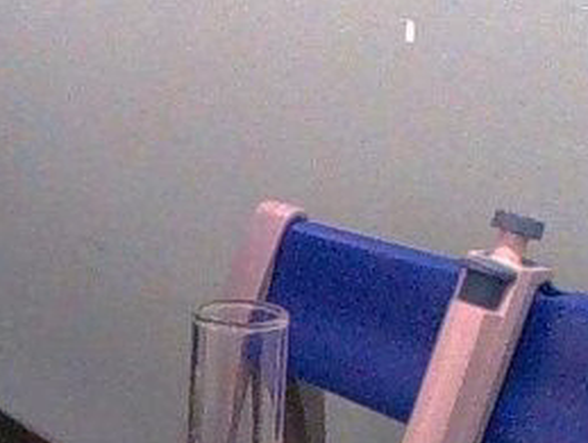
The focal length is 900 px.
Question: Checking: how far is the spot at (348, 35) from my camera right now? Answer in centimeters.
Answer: The estimated depth of the spot at (348, 35) from the camera is 52.6 cm.

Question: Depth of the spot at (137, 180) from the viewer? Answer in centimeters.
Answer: The spot at (137, 180) has a depth from the camera of 65.5 cm.

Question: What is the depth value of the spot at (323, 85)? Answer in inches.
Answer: The spot at (323, 85) has a depth from the camera of 21.3 in.

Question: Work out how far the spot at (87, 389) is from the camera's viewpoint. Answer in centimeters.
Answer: The spot at (87, 389) has a depth from the camera of 71.6 cm.

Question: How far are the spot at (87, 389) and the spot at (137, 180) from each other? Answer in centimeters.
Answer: The estimated distance from the spot at (137, 180) to the spot at (87, 389) is 18.6 cm.

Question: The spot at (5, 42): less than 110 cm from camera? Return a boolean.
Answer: true

